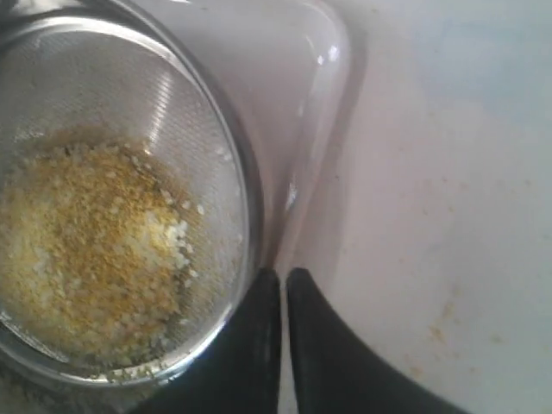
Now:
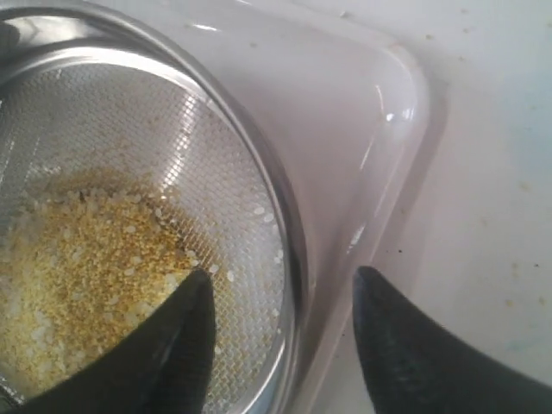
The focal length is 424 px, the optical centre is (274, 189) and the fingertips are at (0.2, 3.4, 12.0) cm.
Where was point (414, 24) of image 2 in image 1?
out of view
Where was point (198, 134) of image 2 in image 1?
[165, 89]
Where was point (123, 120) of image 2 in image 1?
[98, 81]
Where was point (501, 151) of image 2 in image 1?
[410, 85]
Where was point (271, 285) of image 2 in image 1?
[235, 215]
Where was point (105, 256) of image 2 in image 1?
[92, 198]
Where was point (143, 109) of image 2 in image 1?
[115, 71]
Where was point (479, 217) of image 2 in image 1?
[397, 145]
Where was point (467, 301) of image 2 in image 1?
[390, 215]
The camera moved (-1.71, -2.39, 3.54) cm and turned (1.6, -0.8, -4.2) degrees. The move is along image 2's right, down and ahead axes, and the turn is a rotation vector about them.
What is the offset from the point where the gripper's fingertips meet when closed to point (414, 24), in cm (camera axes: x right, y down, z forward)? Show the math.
Match in image 1: out of view, so can't triangulate
Estimated depth ~ 17.2 cm
Right of the camera = (x - centre x) * depth / focal length = (414 - 274) * 17.2 / 424 = 5.7 cm
Down from the camera = (y - centre y) * depth / focal length = (24 - 189) * 17.2 / 424 = -6.7 cm
From the fingertips = (right, down, depth) - fingertips = (5.7, -6.7, 17.2) - (0.2, 3.4, 12.0) = (5.5, -10.1, 5.2) cm
Between the fingers? no
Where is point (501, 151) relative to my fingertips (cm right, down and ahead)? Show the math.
Match in image 1: (410, 85)
Lens distortion: small
Without the rotation = (410, 85) rotated by (-1.6, 0.8, 4.2) degrees = (423, 107)
Parallax in x = 423 - 501 = -78 px
Pixels from centre = 423 - 274 = 149 px
Depth = (focal length * move right - pixels from centre * move ahead) / parallax = (424 * (-1.71) - 149 * 3.54) / (-78) = (-725.04 - 527.46) / (-78) = -1252.5 / (-78) = 16.1 cm
Right of the camera ~ 8.5 cm
Down from the camera ~ -1.4 cm
From the fingertips = (right, down, depth) - fingertips = (8.5, -1.4, 16.1) - (0.2, 3.4, 12.0) = (8.3, -4.8, 4.1) cm
Between the fingers? no
